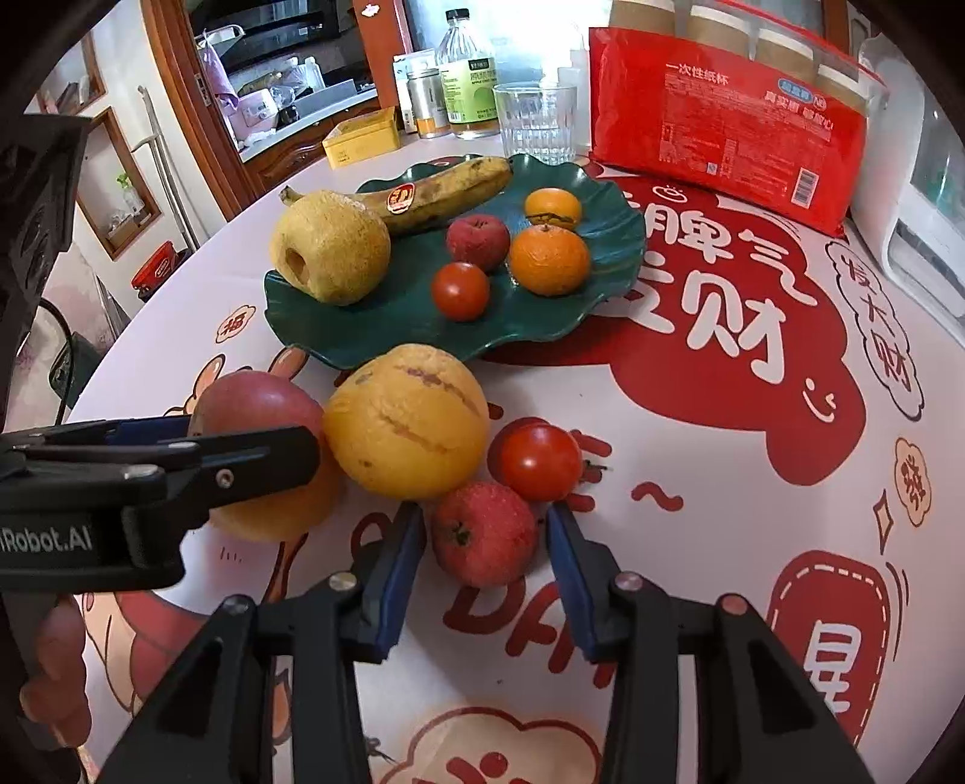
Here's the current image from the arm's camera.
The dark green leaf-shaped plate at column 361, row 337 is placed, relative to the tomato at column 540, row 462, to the left in this shot.
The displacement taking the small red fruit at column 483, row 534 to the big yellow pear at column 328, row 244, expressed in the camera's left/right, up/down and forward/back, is 75 millimeters to the left, 116 millimeters up and 54 millimeters forward.
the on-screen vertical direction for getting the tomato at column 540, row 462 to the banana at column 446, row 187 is up
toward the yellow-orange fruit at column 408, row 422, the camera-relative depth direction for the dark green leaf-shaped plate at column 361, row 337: closer
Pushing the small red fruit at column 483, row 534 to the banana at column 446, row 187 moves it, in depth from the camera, farther
